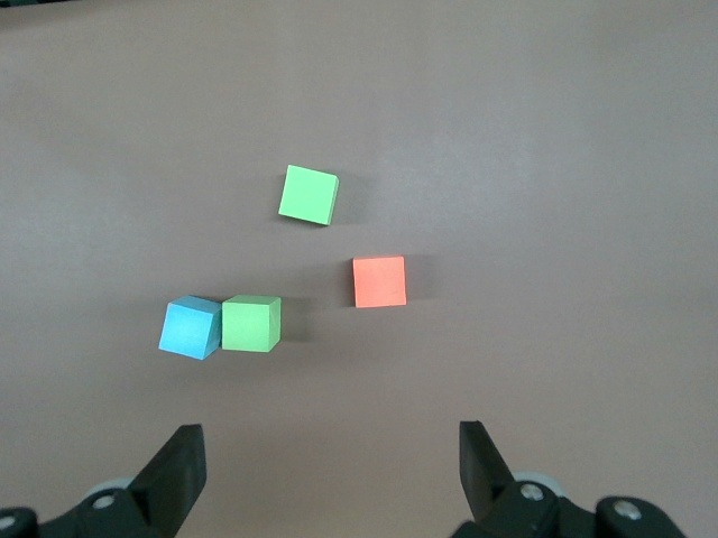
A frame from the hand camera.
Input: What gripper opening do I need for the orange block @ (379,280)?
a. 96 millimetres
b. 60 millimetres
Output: b. 60 millimetres
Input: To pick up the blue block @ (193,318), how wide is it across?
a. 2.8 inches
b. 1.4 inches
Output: a. 2.8 inches
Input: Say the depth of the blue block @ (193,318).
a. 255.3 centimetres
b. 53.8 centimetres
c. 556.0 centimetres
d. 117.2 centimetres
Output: b. 53.8 centimetres
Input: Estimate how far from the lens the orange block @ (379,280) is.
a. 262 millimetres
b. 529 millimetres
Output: b. 529 millimetres
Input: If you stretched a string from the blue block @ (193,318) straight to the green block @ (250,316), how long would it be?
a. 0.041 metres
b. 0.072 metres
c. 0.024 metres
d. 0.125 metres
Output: b. 0.072 metres
